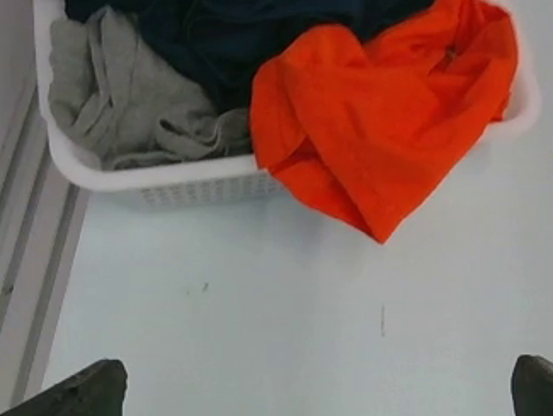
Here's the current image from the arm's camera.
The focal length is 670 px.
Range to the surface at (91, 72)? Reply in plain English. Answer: About 46.3 cm from the camera.
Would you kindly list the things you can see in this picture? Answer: I can see a white basket, orange, grey and dark blue fabric items, a pale surface, and dark gripper tips at the lower edges.
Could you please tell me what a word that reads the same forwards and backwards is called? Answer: A word that reads the same forwards and backwards is called a palindrome.
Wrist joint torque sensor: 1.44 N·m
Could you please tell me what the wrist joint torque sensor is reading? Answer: The wrist joint torque sensor is reading 1.44 N·m.
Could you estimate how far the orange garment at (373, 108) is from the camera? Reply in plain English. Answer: It's 40.2 cm away.
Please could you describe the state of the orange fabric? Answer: Crumpled and hanging over the edge
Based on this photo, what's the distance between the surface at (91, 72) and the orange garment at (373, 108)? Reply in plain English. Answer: The distance is about 19.2 cm.
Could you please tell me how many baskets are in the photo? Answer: There is one basket in the photo.
